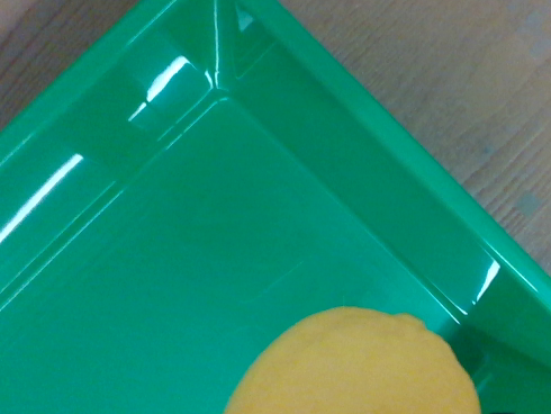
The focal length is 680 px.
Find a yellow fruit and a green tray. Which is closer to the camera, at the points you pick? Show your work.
Yellow fruit: at (358, 383), depth ≈ 12.0 cm
Green tray: at (205, 189), depth ≈ 39.9 cm
Compare the depths: 12.0 < 39.9
Closer: yellow fruit
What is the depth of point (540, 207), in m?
0.432
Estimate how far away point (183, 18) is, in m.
0.284
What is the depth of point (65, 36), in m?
0.385
